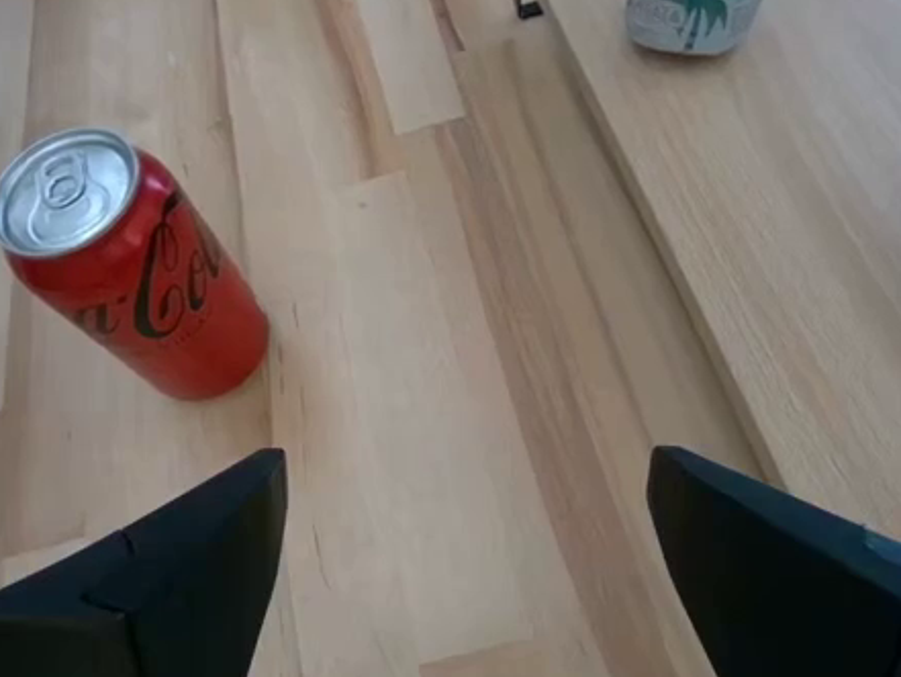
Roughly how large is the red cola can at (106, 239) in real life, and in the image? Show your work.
Actual span ~ 12.6 cm
Edge pixels: (29, 149), (232, 387)
Span in the image = sqrt((232 - 29)**2 + (387 - 149)**2) = 313 px
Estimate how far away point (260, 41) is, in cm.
43.0
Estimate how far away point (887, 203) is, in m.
0.260
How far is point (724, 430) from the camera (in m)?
0.277
